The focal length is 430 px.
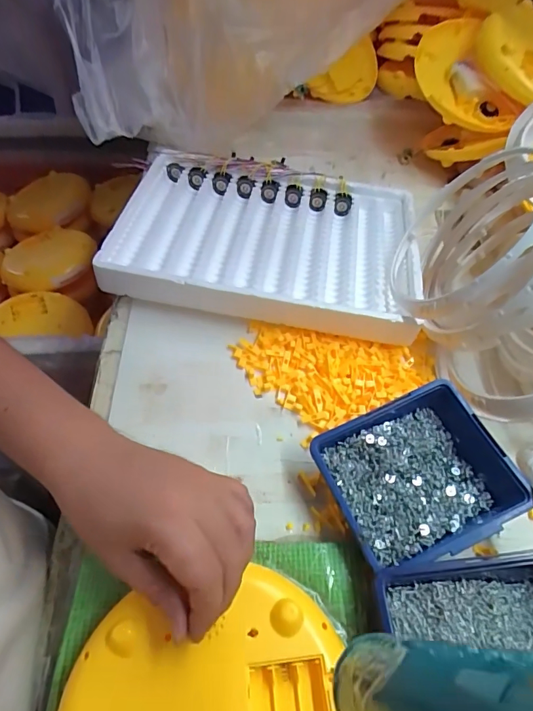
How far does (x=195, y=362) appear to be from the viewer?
17.27 inches

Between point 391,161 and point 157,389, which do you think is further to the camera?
point 391,161

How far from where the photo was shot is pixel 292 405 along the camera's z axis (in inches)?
16.77

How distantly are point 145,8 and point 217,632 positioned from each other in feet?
2.299

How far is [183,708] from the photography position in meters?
0.252

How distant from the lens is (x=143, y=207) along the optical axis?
1.739 ft

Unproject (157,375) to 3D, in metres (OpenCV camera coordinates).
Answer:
(-0.108, 0.020, 0.428)

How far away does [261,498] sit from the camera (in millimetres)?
377

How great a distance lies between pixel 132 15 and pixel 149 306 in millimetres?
323

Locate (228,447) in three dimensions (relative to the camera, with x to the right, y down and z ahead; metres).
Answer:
(-0.036, 0.086, 0.403)

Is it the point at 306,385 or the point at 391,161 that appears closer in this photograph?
the point at 306,385

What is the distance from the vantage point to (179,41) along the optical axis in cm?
56.7

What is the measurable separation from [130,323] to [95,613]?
0.891 feet

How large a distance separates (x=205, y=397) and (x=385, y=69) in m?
0.691

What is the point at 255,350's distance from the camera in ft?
1.486

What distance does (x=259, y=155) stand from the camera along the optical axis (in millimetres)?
669

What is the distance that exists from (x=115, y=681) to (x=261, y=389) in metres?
0.255

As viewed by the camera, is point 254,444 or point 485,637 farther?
point 254,444

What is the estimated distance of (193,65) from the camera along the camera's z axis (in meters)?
0.602

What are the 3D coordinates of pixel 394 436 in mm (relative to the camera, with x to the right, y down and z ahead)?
(111, 71, 377)

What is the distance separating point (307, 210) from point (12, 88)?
885mm

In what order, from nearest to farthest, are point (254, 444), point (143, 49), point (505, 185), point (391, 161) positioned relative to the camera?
point (254, 444) < point (505, 185) < point (143, 49) < point (391, 161)

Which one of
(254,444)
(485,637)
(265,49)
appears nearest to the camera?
(485,637)
